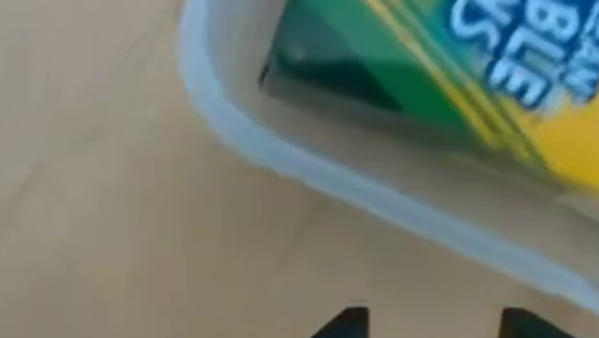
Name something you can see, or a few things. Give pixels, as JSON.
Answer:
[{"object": "crayon box", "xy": [559, 31]}]

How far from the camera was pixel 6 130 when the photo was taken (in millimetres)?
120

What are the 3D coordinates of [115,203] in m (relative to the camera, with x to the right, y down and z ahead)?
(-0.035, 0.007, 0.122)

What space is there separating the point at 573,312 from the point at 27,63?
0.124 m

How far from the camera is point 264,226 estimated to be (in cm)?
12.6

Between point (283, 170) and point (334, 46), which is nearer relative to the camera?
point (334, 46)

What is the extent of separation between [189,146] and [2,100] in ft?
0.110

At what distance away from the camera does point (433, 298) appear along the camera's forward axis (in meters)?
0.130

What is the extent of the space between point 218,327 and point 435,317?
46 millimetres

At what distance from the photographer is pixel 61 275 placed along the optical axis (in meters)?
0.120

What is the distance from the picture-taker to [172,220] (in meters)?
0.123

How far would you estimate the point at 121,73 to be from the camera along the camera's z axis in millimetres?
124

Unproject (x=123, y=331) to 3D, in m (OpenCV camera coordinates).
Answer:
(-0.034, 0.031, 0.120)

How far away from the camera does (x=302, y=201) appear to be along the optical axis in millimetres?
127

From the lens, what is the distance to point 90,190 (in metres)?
0.122

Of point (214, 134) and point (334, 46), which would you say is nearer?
point (334, 46)
